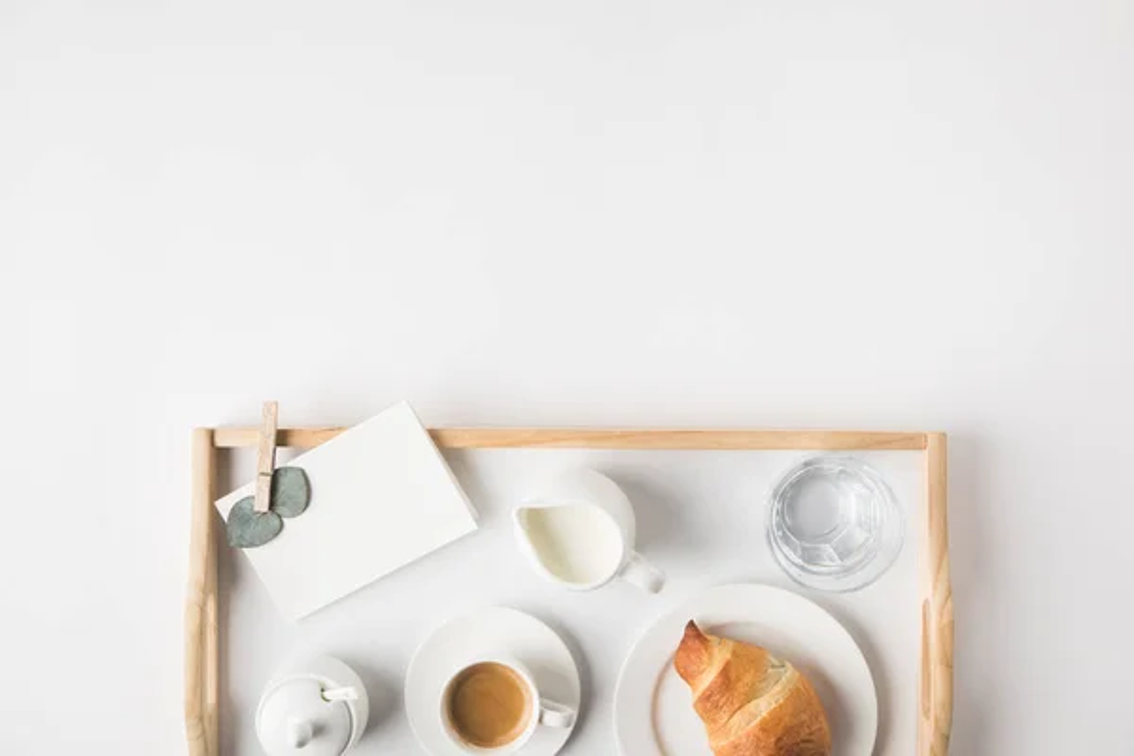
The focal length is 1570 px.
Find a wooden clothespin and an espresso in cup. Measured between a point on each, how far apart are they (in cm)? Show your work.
Wooden clothespin: at (265, 458), depth ≈ 101.5 cm
Espresso in cup: at (498, 707), depth ≈ 100.6 cm
Offset across the image ≈ 21.9 cm
Depth offset = 101.5 - 100.6 = 0.9 cm
Straight-line distance = √(offset across the image² + depth offset²) = √(21.9² + 0.9²) = 21.9 cm
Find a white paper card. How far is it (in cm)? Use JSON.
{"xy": [361, 513], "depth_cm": 102.1}
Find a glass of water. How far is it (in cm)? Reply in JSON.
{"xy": [834, 524], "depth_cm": 102.8}
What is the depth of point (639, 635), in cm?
102.9
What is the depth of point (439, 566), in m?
1.031
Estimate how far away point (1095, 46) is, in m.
1.053
